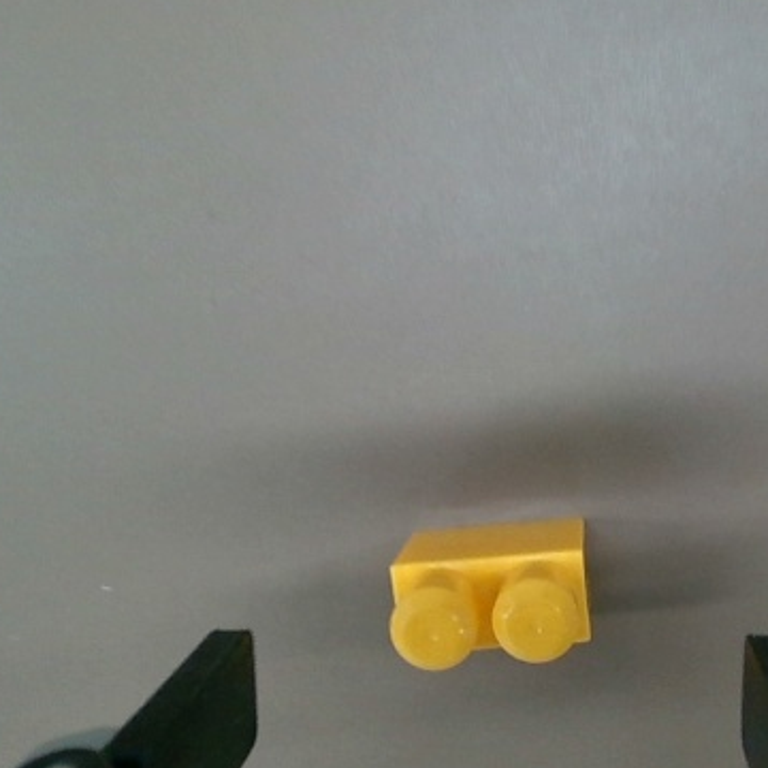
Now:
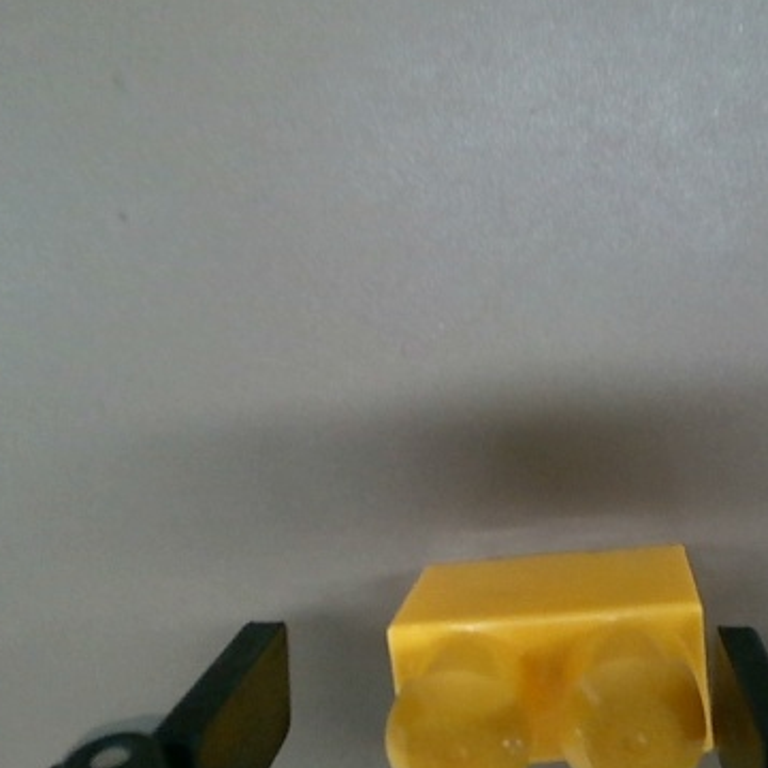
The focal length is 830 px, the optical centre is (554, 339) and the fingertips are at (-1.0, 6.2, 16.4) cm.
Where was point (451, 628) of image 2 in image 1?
[429, 566]
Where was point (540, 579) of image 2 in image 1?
[488, 539]
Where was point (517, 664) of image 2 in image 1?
[469, 586]
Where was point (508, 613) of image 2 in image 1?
[465, 557]
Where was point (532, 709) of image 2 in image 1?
[477, 611]
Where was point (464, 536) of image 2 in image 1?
[440, 511]
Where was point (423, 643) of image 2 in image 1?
[412, 574]
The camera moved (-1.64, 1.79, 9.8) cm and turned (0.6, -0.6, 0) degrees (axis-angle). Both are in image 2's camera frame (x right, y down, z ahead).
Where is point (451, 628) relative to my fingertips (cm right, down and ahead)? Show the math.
Same point in image 1: (429, 566)
Lens distortion: small
Without the rotation = (429, 566) rotated by (-0.6, 0.6, 0) degrees = (438, 575)
Parallax in y = 575 − 628 = -53 px
Pixels from centre = 575 − 339 = 236 px
Depth = (focal length × move down − pixels from centre × move ahead) ÷ parallax = (830 × 1.79 − 236 × 9.8) ÷ (-53) = (1485.7 − 2312.8) ÷ (-53) = -827.1 ÷ (-53) = 15.6 cm
Right of the camera = (x − centre x) × depth ÷ focal length = (451 − 554) × 15.6 ÷ 830 = -1.9 cm
Down from the camera = (y − centre y) × depth ÷ focal length = (628 − 339) × 15.6 ÷ 830 = 5.4 cm
From the fingertips = (right, down, depth) − fingertips = (-1.9, 5.4, 15.6) − (-1.0, 6.2, 16.4) = (-0.9, -0.8, -0.8) cm
If I closed now, would that point be between the fingertips? yes
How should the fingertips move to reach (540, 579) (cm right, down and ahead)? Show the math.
Same point in image 1: (488, 539)
Lens distortion: small
Without the rotation = (488, 539) rotated by (-0.6, 0.6, 0) degrees = (497, 548)
Parallax in x = 497 − 540 = -43 px
Pixels from centre = 497 − 554 = -57 px
Depth = (focal length × move right − pixels from centre × move ahead) ÷ parallax = (830 × (-1.64) − (-57) × 9.8) ÷ (-43) = (-1361.2 − (-558.6)) ÷ (-43) = -802.6 ÷ (-43) = 18.7 cm
Right of the camera = (x − centre x) × depth ÷ focal length = (540 − 554) × 18.7 ÷ 830 = -0.3 cm
Down from the camera = (y − centre y) × depth ÷ focal length = (579 − 339) × 18.7 ÷ 830 = 5.4 cm
From the fingertips = (right, down, depth) − fingertips = (-0.3, 5.4, 18.7) − (-1.0, 6.2, 16.4) = (0.7, -0.8, 2.3) cm
If I closed now, would that point be between the fingertips? no
